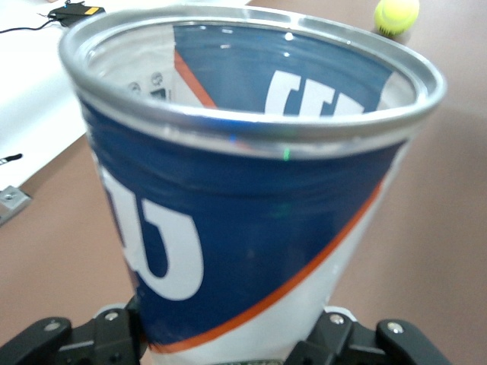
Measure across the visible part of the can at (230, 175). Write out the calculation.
Physical size ≈ 12.0 cm
Edges: (112, 211), (427, 115)
Apparent size = √((427 − 112)² + (211 − 115)²) = 329 px
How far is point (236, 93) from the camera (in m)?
0.149
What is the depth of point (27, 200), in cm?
36.6
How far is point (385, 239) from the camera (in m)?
0.322
